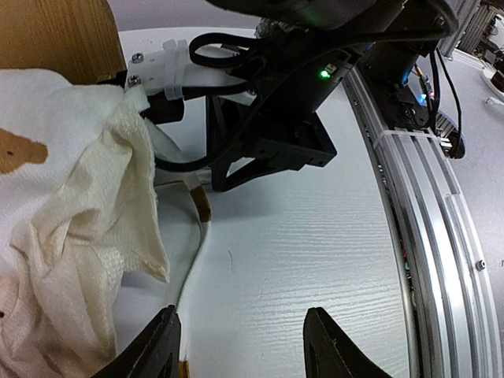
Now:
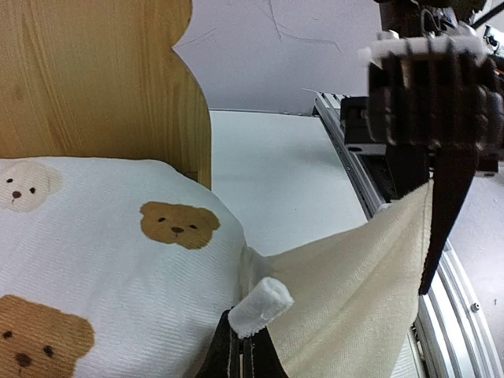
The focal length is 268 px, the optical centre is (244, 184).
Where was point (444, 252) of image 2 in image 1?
[452, 195]
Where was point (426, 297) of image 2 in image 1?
[427, 244]
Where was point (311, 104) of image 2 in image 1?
hidden
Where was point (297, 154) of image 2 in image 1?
hidden
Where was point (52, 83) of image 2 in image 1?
out of view
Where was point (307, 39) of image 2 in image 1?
out of view
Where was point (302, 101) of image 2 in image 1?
hidden
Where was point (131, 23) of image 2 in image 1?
out of view
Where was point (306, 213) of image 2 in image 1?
hidden
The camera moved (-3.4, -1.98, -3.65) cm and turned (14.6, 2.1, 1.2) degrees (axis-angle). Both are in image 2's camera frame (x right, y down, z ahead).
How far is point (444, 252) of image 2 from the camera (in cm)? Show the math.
Same point in image 1: (452, 195)
Lens distortion: too large to triangulate
Estimated depth ≈ 27.1 cm
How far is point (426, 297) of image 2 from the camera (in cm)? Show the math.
Same point in image 1: (427, 244)
Lens distortion: too large to triangulate
Estimated depth ≈ 23.0 cm
